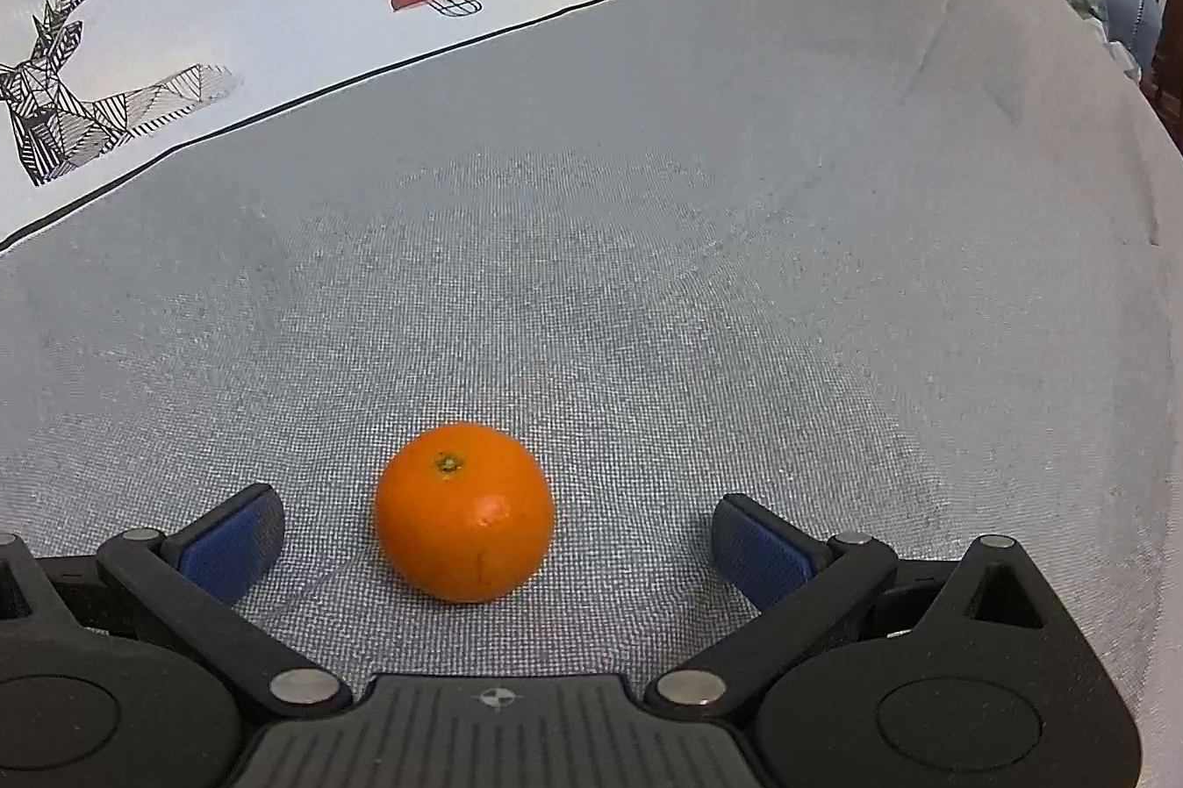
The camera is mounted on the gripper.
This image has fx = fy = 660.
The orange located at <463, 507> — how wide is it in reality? 3.4 centimeters
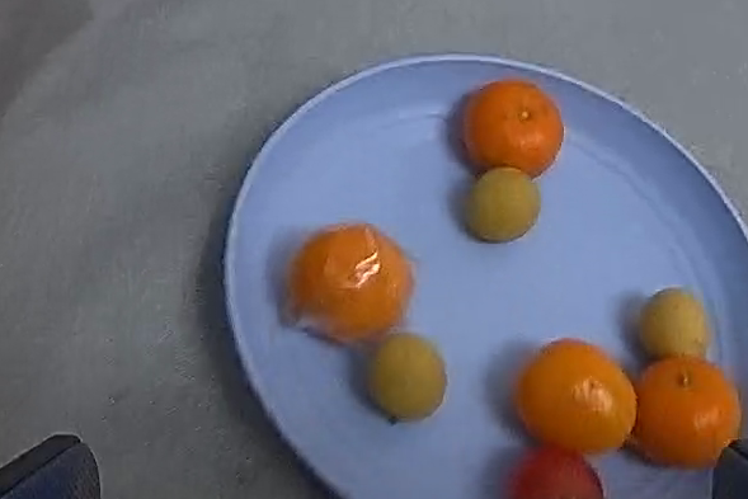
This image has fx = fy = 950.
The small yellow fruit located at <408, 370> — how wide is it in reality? 2.4 centimeters
